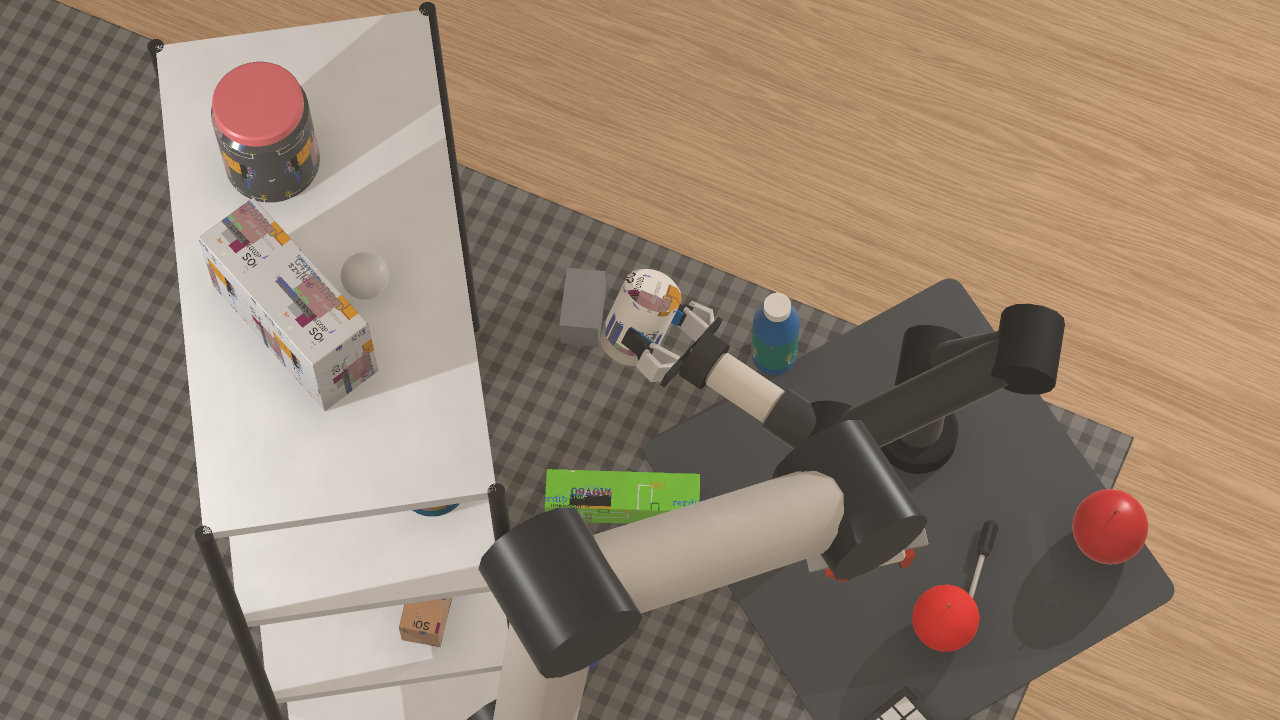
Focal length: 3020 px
the box at 289,304 camera depth (meters): 2.60
depth of the jar at 640,312 (meters): 3.21
the screwdriver at 984,549 vs the spot at 776,26 nearer camera: screwdriver at 984,549
the bottle at 775,335 vs the spot at 770,549 nearer: spot at 770,549
depth reading for the spot at 747,327 (meters): 3.47
distance to the spot at 1208,239 minus distance to the spot at 582,281 (meters): 0.89
the spot at 587,313 range from camera (meters): 3.42
depth to the spot at 406,50 (meters): 2.82
